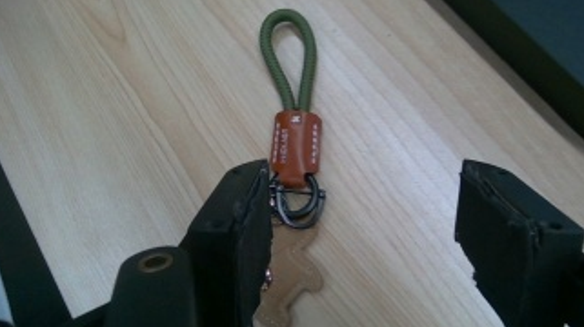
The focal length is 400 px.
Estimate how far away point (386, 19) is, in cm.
22.8
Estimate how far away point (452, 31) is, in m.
0.22
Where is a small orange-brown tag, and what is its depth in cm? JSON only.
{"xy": [295, 162], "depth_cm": 20.0}
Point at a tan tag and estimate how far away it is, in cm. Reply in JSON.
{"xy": [297, 277], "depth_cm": 19.3}
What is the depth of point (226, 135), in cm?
22.0
